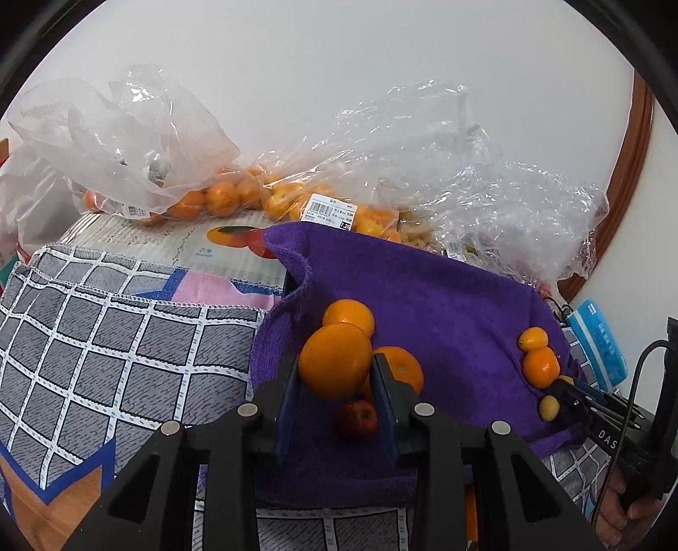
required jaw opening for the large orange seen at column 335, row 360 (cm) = 3.0
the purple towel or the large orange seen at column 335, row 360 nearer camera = large orange
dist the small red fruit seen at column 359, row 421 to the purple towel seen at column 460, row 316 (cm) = 17.4
